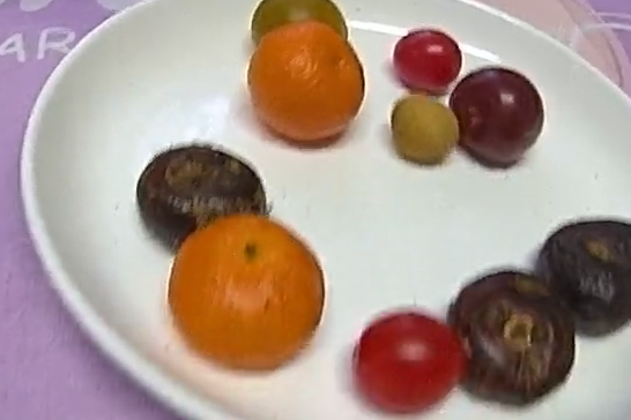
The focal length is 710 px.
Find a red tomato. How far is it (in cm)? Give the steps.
Location: (408, 361)
Edges: (383, 412), (432, 315)
Apparent size = sqrt((432 - 383)^2 + (412 - 315)^2) = 109 px
Real size ≈ 3.0 cm
Depth = focal length * real size / apparent size = 710 * 3.0 / 109 = 19.5 cm
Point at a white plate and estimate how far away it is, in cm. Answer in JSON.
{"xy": [108, 87], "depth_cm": 26.2}
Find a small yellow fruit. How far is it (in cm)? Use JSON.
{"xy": [424, 128], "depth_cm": 25.7}
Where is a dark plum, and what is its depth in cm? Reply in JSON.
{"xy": [498, 115], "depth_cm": 25.2}
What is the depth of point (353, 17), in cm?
31.2
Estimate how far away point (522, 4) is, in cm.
34.4
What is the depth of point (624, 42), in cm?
33.8
